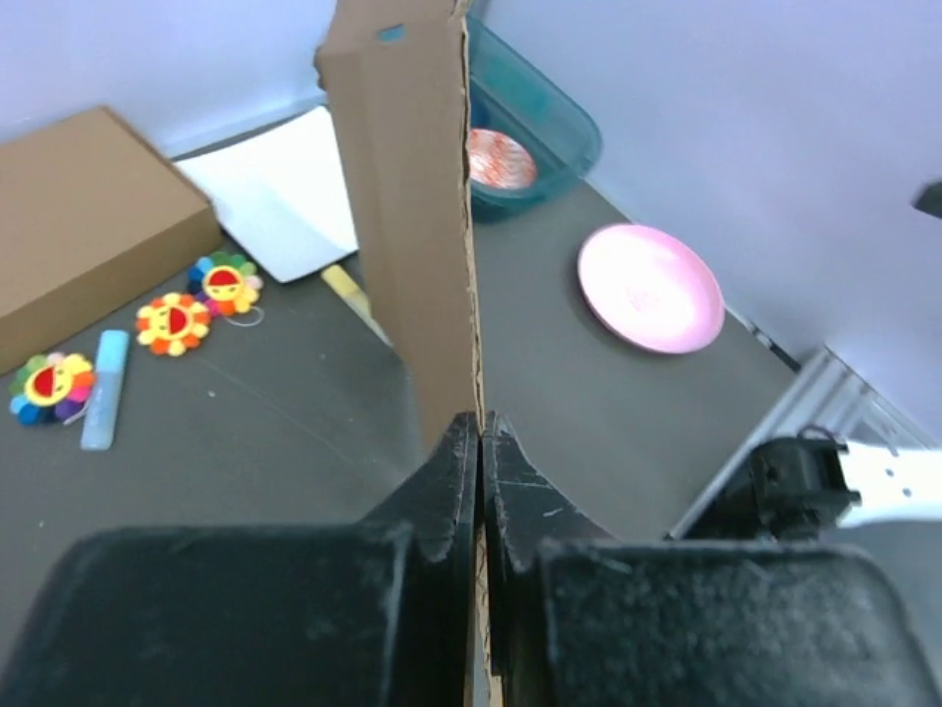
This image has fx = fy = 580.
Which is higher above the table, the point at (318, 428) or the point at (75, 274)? the point at (75, 274)
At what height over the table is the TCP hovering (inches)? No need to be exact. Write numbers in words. seventeen inches
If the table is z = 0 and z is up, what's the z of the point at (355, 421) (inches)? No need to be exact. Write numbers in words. zero inches
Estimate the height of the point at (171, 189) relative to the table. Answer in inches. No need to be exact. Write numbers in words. two inches
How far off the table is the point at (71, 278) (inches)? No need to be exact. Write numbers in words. two inches
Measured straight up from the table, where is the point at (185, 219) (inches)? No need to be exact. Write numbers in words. two inches
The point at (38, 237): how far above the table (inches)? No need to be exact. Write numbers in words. two inches
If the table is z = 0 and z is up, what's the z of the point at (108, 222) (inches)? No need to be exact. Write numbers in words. two inches
